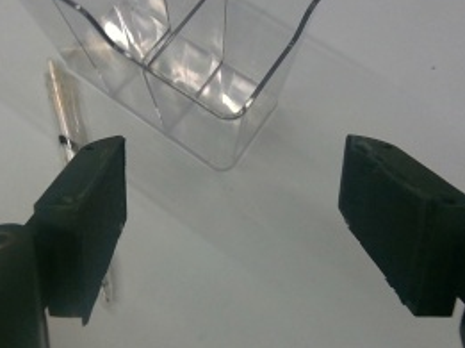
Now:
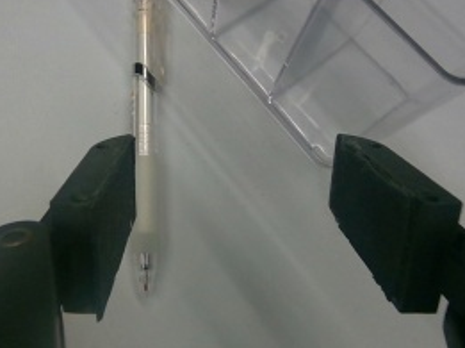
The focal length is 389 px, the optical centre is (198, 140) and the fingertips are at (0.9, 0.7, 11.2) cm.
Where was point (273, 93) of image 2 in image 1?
[167, 128]
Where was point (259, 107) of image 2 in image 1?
[162, 140]
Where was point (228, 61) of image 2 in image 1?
[130, 110]
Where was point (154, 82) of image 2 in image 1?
[76, 146]
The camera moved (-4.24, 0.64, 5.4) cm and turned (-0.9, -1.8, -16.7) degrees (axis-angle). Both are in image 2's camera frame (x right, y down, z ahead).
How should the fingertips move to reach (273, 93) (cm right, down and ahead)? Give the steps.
Match in image 1: (167, 128)
Lens distortion: small
With the camera's turn undone = (167, 128) rotated by (0.9, 1.8, 16.7) degrees = (185, 115)
Shift in x = 185 - 273 = -88 px
Pixels from centre = 185 - 198 = -13 px
Depth = (focal length × move right - pixels from centre × move ahead) / shift = (389 × (-4.24) - (-13) × 5.4) / (-88) = (-1649.36 - (-70.2)) / (-88) = -1579.16 / (-88) = 17.9 cm
Right of the camera = (x - centre x) × depth / focal length = (273 - 198) × 17.9 / 389 = 3.5 cm
Down from the camera = (y - centre y) × depth / focal length = (93 - 140) × 17.9 / 389 = -2.2 cm
Offset = (right, down, depth) - fingertips = (3.5, -2.2, 17.9) - (0.9, 0.7, 11.2) = (2.6, -2.9, 6.7) cm
Between the fingers? no
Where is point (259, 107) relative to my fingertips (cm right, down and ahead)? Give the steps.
Match in image 1: (162, 140)
Lens distortion: small
With the camera's turn undone = (162, 140) rotated by (0.9, 1.8, 16.7) degrees = (177, 125)
Shift in x = 177 - 259 = -82 px
Pixels from centre = 177 - 198 = -21 px
Depth = (focal length × move right - pixels from centre × move ahead) / shift = (389 × (-4.24) - (-21) × 5.4) / (-82) = (-1649.36 - (-113.4)) / (-82) = -1535.96 / (-82) = 18.7 cm
Right of the camera = (x - centre x) × depth / focal length = (259 - 198) × 18.7 / 389 = 2.9 cm
Down from the camera = (y - centre y) × depth / focal length = (107 - 140) × 18.7 / 389 = -1.6 cm
Offset = (right, down, depth) - fingertips = (2.9, -1.6, 18.7) - (0.9, 0.7, 11.2) = (2.0, -2.3, 7.5) cm
Between the fingers? no
